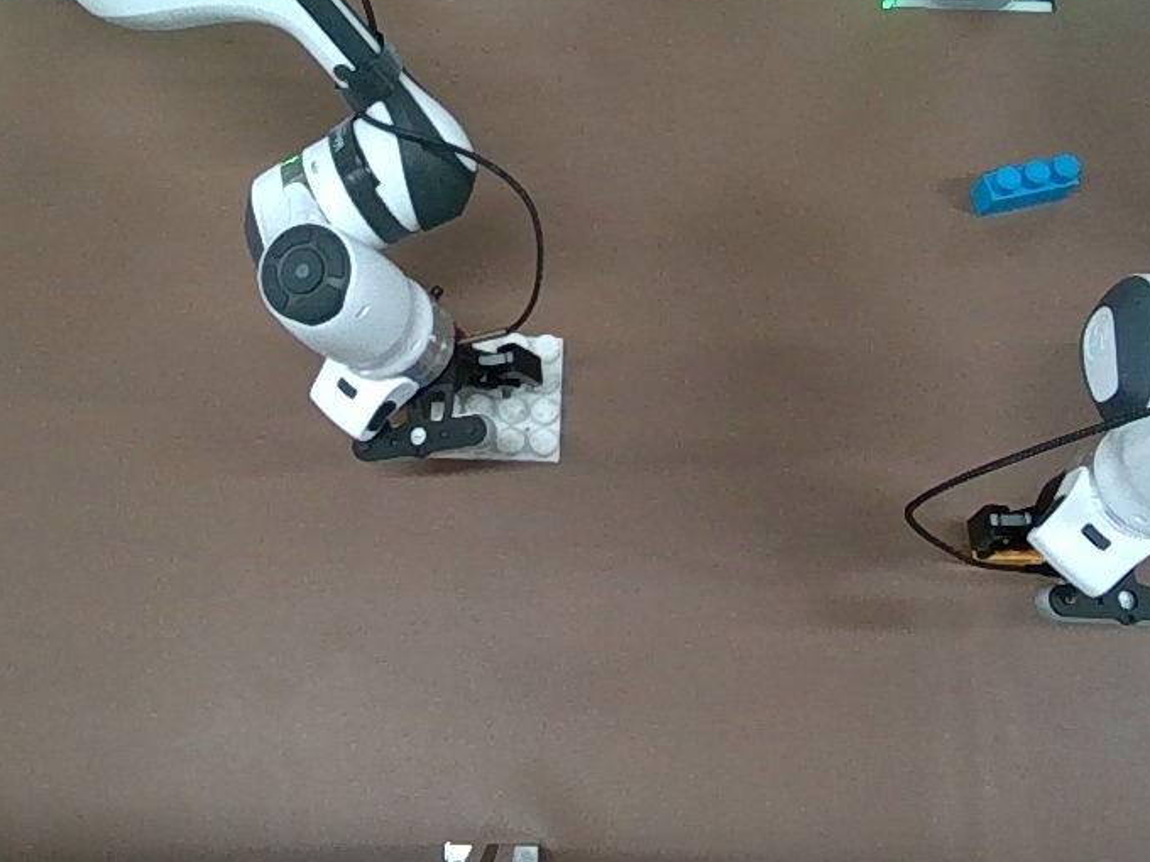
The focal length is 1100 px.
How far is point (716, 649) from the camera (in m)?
1.03
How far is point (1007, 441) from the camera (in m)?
1.09
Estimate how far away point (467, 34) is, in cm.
123.4
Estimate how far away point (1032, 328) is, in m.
1.13
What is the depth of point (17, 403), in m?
1.11
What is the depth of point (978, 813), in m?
0.98
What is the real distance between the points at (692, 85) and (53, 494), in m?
0.80
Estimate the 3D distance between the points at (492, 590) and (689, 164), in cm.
50.2
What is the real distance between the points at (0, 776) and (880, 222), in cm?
101.2
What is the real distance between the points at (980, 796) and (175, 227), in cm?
95.5
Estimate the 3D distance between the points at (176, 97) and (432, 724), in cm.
72.5
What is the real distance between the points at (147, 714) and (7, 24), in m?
0.79
